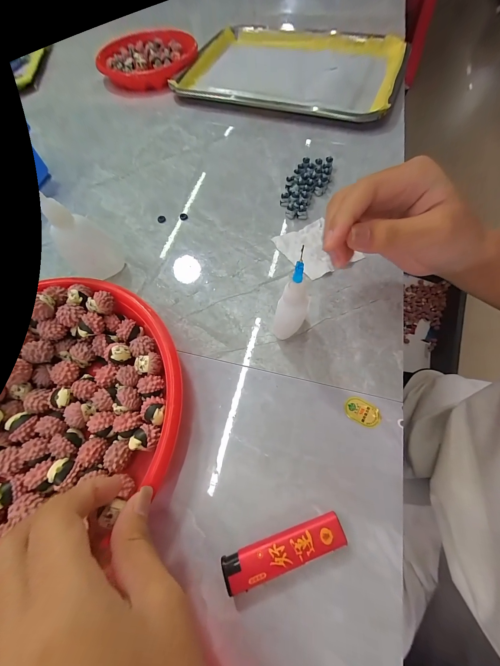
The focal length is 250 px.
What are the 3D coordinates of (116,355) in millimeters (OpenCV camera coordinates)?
(-108, 18, 198)

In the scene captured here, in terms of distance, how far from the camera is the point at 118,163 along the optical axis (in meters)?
0.340

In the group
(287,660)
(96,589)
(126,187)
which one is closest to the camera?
(96,589)

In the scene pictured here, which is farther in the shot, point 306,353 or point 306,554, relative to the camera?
point 306,353

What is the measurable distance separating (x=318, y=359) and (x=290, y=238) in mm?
139

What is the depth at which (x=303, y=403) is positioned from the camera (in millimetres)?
198

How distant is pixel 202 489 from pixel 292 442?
0.073m

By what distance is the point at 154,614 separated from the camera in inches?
3.66

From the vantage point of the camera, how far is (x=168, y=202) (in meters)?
0.304

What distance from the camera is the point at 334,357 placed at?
0.211m

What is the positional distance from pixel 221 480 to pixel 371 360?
0.153 metres

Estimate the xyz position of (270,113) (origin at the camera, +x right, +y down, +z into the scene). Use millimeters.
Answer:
(30, -329, 368)

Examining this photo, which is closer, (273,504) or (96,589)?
(96,589)

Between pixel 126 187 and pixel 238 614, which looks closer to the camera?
pixel 238 614

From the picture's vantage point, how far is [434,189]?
152 millimetres

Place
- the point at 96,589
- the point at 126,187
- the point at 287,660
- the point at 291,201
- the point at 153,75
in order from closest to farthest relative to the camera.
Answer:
the point at 96,589 → the point at 287,660 → the point at 291,201 → the point at 126,187 → the point at 153,75

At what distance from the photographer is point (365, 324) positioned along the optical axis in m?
0.222

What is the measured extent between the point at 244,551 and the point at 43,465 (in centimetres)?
15.0

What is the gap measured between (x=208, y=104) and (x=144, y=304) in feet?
1.231

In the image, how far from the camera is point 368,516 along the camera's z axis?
0.541 ft

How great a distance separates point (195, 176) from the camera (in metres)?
0.318

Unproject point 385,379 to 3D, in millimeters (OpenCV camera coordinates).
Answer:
(111, 38, 201)

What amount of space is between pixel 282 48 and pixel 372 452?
0.665 meters
